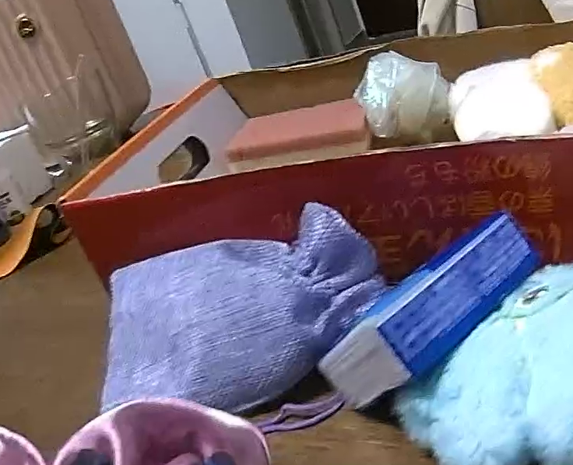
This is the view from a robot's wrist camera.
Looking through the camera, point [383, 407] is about 0.20 m away.
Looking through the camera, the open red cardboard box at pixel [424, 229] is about 0.23 m away.
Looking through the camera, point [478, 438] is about 0.14 m away.
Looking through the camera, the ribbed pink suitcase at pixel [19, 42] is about 0.57 m away.
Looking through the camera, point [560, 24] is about 0.36 m away.
